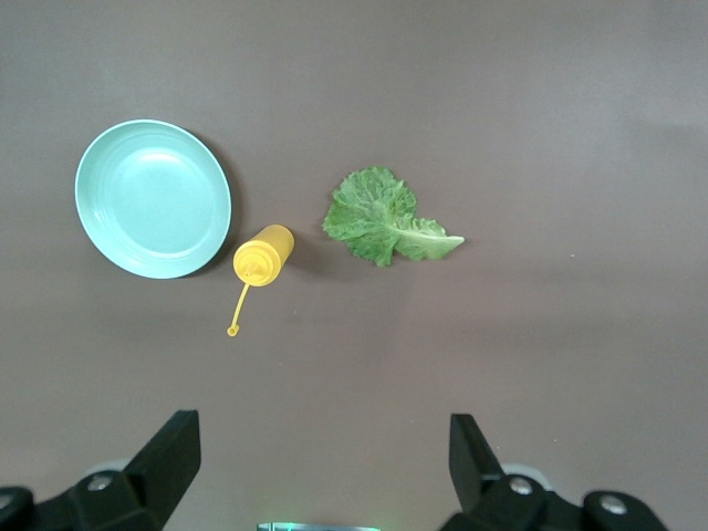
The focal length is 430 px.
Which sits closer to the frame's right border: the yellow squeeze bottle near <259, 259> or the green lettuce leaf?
the green lettuce leaf

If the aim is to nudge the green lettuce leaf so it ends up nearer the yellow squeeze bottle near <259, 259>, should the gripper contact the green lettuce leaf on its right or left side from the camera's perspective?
right

